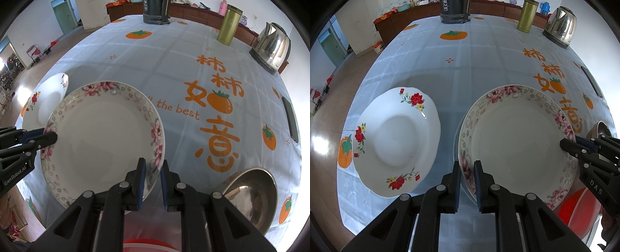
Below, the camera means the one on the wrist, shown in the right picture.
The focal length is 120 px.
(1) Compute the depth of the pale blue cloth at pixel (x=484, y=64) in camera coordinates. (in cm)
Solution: Approx. 23.0 centimeters
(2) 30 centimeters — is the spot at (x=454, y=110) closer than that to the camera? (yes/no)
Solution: Yes
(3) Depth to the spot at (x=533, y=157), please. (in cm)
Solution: Approx. 14.6 centimeters
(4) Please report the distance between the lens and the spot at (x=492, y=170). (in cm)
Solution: Approx. 14.1 centimeters
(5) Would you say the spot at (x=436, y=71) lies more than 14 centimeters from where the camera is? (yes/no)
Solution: Yes
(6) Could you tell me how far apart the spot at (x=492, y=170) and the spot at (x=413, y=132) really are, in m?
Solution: Approx. 0.132 meters
